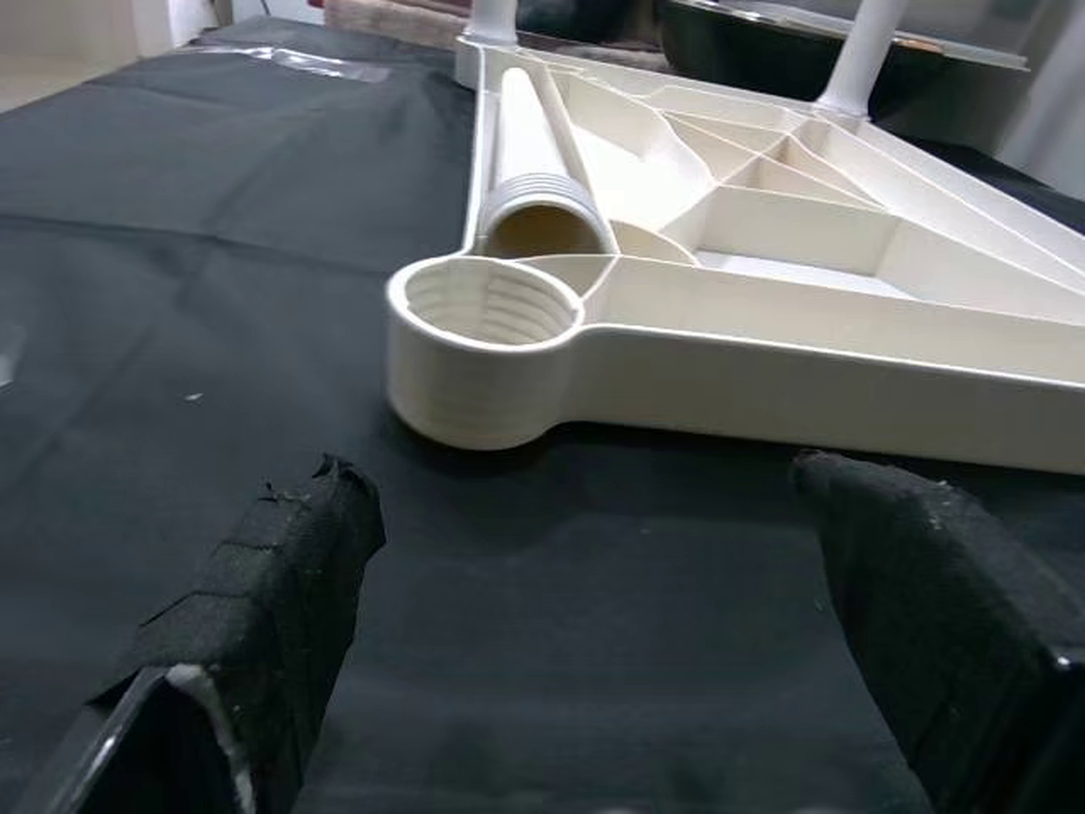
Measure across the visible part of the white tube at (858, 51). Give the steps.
True size: about 4.1 cm
Endpoints: (842, 46), (884, 61)
Apparent size = sqrt((884 - 842)^2 + (61 - 46)^2) = 45 px
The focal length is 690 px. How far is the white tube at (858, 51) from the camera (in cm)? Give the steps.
Depth = focal length * true size / apparent size = 690 * 4.1 / 45 = 62.9 cm
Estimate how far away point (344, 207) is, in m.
0.319
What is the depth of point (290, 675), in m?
0.072
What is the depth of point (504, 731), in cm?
13.0
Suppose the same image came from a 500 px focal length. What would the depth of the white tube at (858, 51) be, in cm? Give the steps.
Depth = focal length * true size / apparent size = 500 * 4.1 / 45 = 45.6 cm
